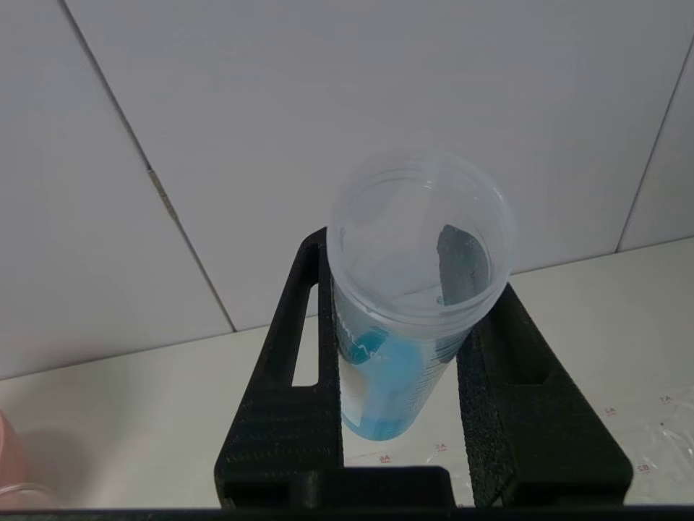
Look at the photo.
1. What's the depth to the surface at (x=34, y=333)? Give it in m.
0.439 metres
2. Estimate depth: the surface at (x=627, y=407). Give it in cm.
37.0 centimetres
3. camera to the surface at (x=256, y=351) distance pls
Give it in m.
0.468 metres
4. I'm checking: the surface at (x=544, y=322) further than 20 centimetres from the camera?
Yes
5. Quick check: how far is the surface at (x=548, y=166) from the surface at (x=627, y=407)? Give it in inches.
8.1 inches
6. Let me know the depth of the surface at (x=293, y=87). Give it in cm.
31.5 centimetres
